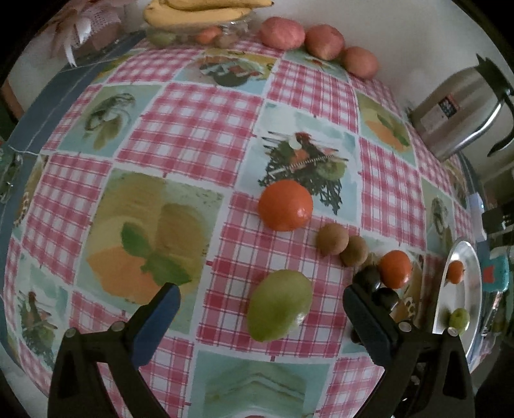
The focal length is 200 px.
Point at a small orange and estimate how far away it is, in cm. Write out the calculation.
Pixel: (286, 205)
Endpoints: (259, 215), (311, 196)
Apparent size = sqrt((311 - 259)^2 + (215 - 196)^2) = 55 px
Real size ≈ 3.8 cm
Depth = focal length * real size / apparent size = 200 * 3.8 / 55 = 13.8 cm
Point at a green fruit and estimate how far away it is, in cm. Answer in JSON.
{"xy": [281, 302], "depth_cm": 11.1}
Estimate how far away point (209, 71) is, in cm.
19.0
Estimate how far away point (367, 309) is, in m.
0.08
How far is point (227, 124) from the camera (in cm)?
17.3
